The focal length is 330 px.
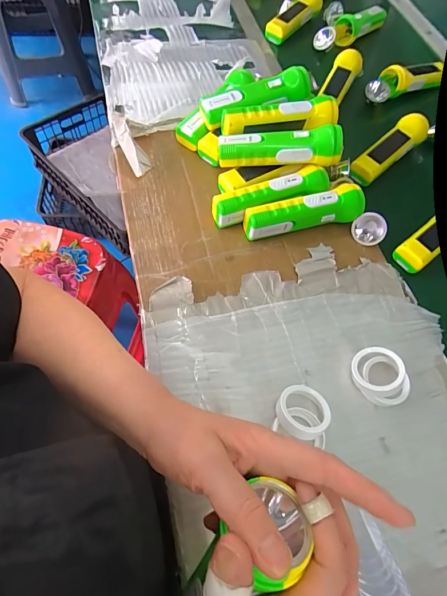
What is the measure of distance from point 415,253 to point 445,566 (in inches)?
12.61

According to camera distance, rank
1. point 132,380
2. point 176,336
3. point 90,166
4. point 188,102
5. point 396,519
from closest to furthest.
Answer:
point 396,519 < point 132,380 < point 176,336 < point 188,102 < point 90,166

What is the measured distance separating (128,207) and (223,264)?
152 mm

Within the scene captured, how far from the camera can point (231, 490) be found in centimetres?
17.5

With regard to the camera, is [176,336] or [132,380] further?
[176,336]

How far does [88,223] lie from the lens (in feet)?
3.729

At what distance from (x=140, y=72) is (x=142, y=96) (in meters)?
0.068

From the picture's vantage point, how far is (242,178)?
17.65 inches

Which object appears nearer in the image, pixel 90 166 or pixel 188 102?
pixel 188 102

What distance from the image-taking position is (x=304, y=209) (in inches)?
16.37

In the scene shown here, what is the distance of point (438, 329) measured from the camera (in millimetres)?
394

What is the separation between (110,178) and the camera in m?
1.143

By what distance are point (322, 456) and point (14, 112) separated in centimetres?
178.0

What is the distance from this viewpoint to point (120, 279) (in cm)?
75.9

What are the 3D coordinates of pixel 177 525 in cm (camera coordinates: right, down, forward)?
(-4.1, 20.5, 30.1)

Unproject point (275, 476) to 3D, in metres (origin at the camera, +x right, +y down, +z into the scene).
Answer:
(0.031, 0.108, 0.203)

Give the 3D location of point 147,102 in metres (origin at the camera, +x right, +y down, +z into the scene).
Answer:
(-0.120, -0.306, 0.525)

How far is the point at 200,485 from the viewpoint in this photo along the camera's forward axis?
180 mm

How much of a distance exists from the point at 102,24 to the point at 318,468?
734 millimetres

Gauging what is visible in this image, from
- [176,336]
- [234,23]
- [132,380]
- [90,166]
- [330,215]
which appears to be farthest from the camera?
[90,166]

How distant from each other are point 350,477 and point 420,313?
28.5 centimetres

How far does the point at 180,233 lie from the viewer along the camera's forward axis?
44.2 centimetres

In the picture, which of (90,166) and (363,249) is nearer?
(363,249)
